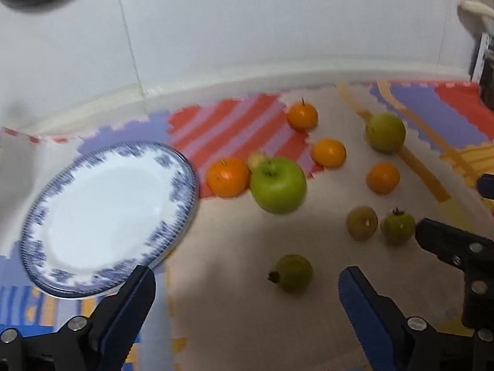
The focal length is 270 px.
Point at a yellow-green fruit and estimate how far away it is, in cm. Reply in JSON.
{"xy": [385, 131], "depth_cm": 27.6}
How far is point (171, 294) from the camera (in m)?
0.196
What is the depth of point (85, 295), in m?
0.181
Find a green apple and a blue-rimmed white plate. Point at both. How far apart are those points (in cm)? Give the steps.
Green apple: at (277, 182), depth ~ 21.9 cm
Blue-rimmed white plate: at (114, 212), depth ~ 26.0 cm
Difference across the image ~ 16.7 cm
Depth difference = 26.0 - 21.9 = 4.1 cm
Total distance = sqrt(difference across the image**2 + depth difference**2) = sqrt(16.7**2 + 4.1**2) = 17.2 cm
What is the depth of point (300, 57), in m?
0.385
